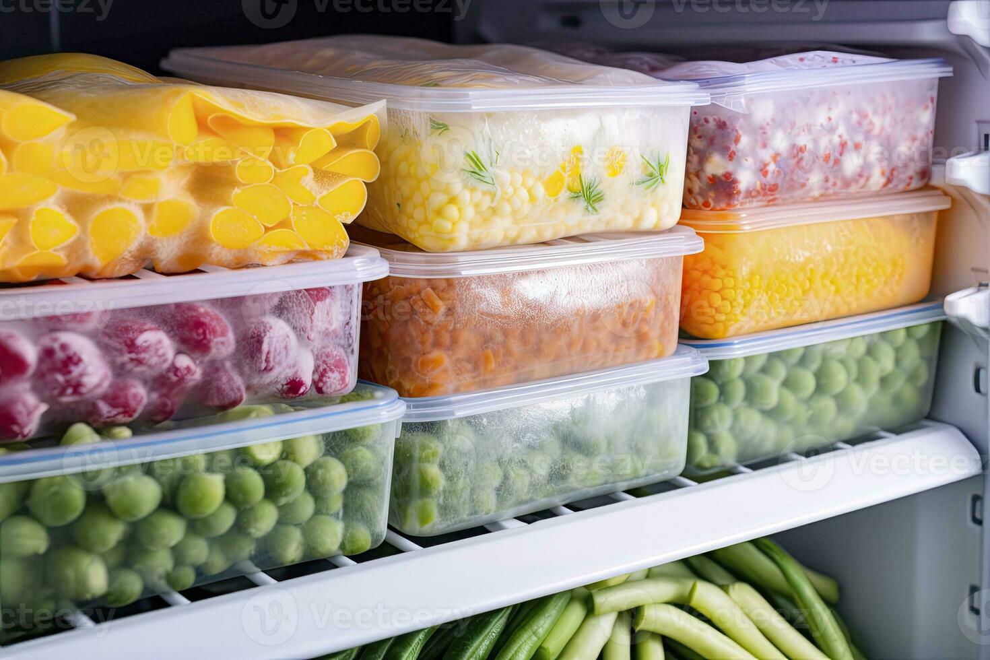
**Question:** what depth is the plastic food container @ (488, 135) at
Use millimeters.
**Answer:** Roughly 680 mm

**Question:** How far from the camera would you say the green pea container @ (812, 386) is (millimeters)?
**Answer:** Roughly 816 mm

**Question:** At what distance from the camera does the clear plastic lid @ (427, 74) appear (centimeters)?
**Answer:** Roughly 70.9 cm

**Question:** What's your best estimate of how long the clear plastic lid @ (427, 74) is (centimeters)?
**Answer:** Roughly 26.1 cm

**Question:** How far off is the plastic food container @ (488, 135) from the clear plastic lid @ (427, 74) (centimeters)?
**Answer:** Roughly 5.1 cm

